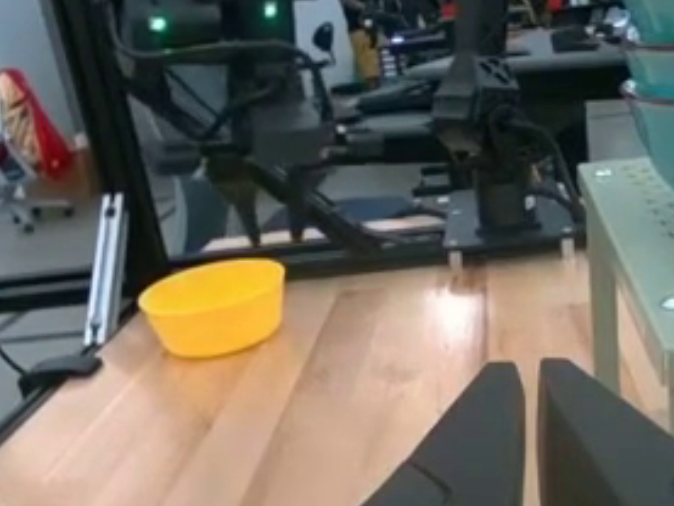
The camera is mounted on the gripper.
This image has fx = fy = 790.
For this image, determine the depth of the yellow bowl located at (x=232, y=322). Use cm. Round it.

62

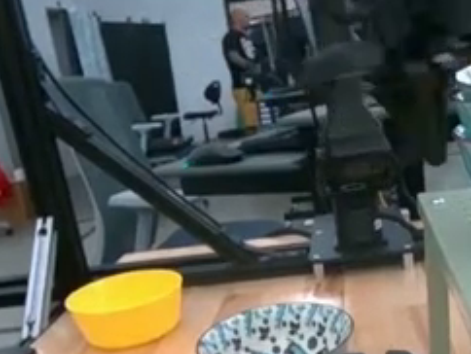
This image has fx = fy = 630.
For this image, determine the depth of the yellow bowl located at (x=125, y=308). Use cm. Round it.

61

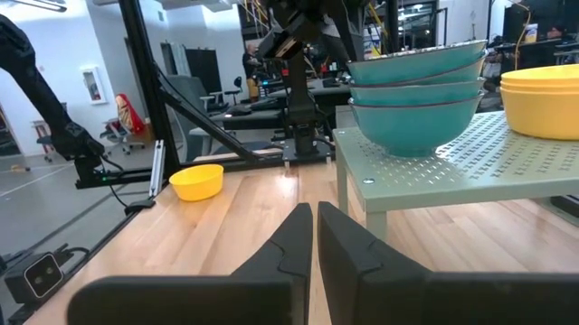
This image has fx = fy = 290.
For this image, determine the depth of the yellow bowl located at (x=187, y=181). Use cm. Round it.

67

